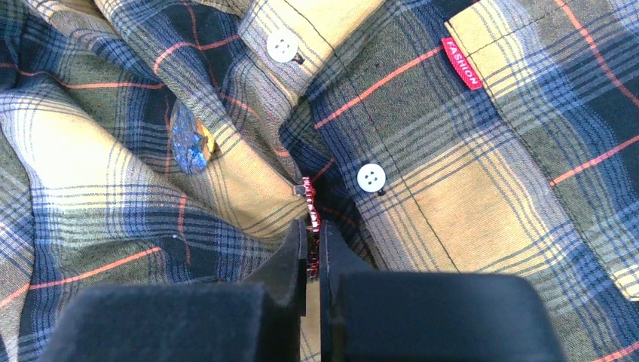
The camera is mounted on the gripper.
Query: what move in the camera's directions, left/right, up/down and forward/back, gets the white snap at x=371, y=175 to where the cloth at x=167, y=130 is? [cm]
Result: left by 10.1, then up by 2.4, then forward by 3.1
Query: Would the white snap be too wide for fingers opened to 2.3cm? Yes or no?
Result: no
